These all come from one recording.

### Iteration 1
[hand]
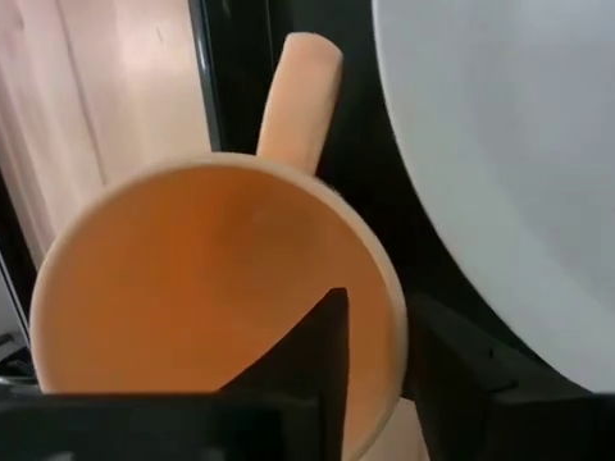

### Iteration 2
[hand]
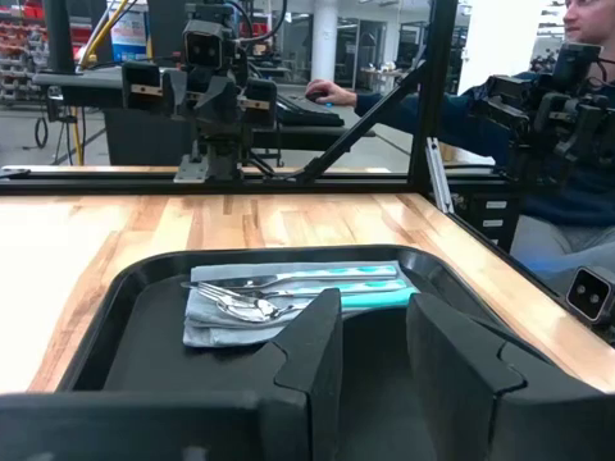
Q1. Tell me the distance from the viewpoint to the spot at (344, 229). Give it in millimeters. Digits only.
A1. 604

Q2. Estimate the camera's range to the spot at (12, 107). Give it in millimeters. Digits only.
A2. 4606

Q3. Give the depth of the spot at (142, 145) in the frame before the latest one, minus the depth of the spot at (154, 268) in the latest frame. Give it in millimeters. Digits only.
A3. -200

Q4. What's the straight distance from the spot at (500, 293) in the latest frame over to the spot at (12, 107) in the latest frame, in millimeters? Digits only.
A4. 5499

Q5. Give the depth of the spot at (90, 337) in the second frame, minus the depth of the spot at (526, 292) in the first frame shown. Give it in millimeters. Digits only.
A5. 200

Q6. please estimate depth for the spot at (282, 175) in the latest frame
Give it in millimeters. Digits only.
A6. 757

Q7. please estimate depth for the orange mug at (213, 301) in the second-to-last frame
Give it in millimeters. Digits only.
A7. 144

